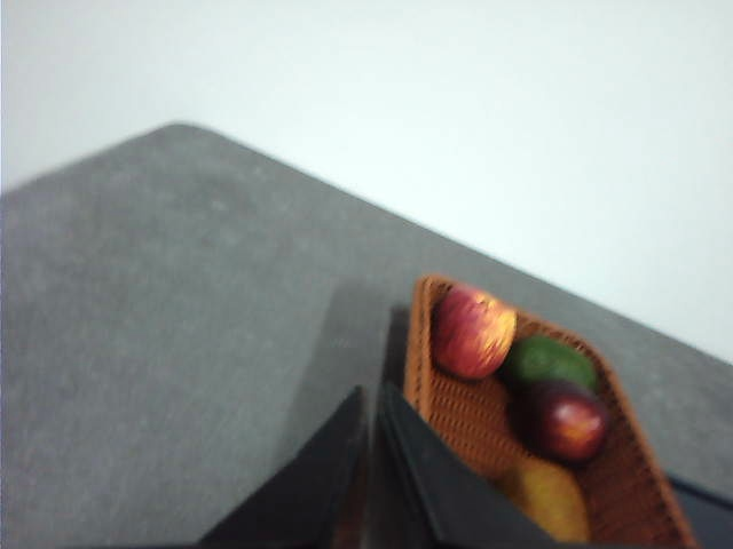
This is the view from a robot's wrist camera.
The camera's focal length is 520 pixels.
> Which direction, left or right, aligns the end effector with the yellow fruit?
right
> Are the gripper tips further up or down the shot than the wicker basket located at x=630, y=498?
up
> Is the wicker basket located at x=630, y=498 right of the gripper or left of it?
right
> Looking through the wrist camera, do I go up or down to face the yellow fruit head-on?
down
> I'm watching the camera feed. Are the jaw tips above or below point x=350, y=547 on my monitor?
above
